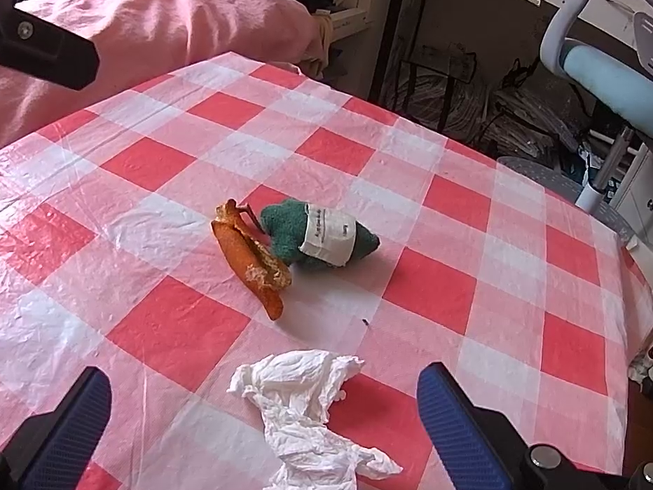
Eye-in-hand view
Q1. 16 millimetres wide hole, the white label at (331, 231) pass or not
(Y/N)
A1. N

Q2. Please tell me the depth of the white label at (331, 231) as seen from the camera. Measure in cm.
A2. 24.8 centimetres

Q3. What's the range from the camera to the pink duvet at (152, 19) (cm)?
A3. 47.4 centimetres

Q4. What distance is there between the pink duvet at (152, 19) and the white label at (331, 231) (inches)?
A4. 16.0 inches

